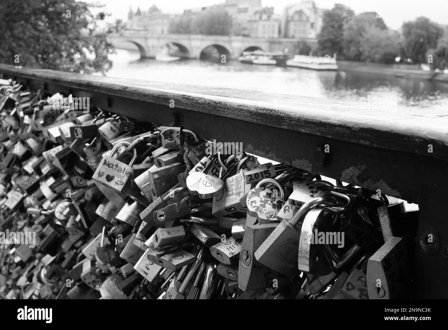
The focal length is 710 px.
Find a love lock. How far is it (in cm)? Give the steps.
Pixel: (265, 201)
Edge pixels: (258, 222), (273, 179)
Size in pixels = √((273 − 258)² + (222 − 179)²) = 46 px
Real size ≈ 4.2 cm
Depth = focal length × real size / size in pixels = 710 × 4.2 / 46 = 64.8 cm
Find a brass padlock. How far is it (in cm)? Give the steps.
Pixel: (252, 265)
Edge pixels: (252, 216), (258, 288)
Size in pixels = √((258 − 252)² + (288 − 216)²) = 72 px
Real size ≈ 6.5 cm
Depth = focal length × real size / size in pixels = 710 × 6.5 / 72 = 64.1 cm
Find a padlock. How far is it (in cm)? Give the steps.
Pixel: (289, 238)
Edge pixels: (267, 266), (334, 192)
Size in pixels = √((334 − 267)² + (266 − 192)²) = 100 px
Real size ≈ 8.6 cm
Depth = focal length × real size / size in pixels = 710 × 8.6 / 100 = 61.1 cm
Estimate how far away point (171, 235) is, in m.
0.76
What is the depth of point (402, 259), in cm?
56.2
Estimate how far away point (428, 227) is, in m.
0.55
